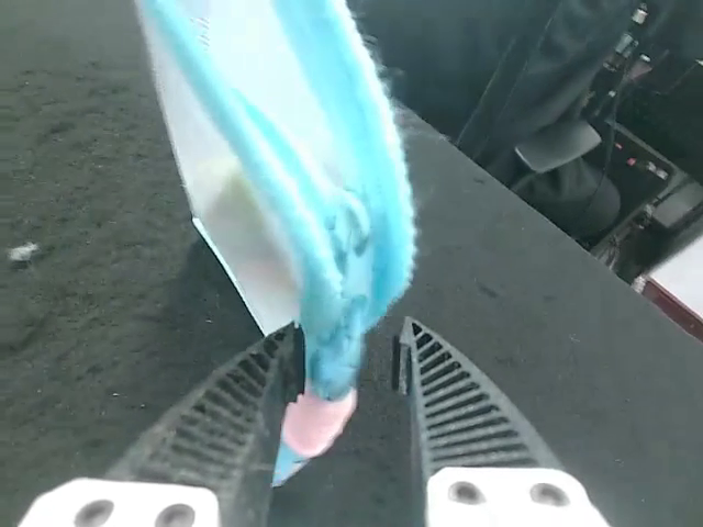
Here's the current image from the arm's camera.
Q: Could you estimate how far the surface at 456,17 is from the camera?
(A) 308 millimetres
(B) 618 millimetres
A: (B)
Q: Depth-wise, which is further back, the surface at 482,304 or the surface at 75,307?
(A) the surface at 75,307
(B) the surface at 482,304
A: (B)
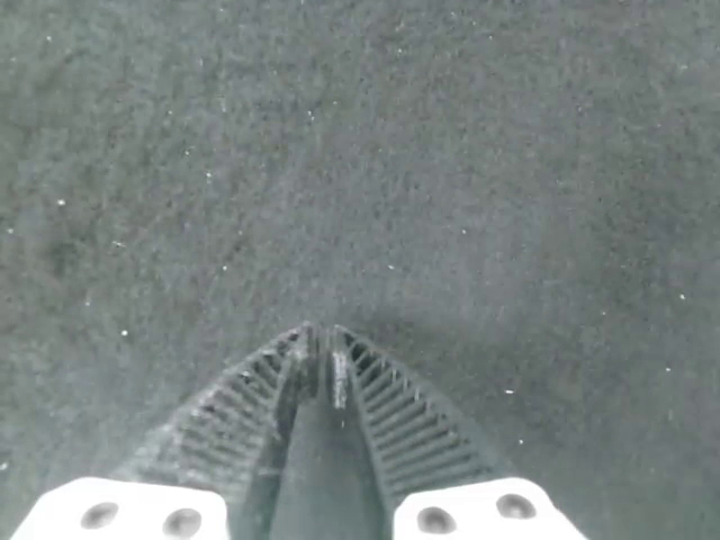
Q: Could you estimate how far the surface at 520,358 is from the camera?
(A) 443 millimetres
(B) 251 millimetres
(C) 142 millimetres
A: (C)
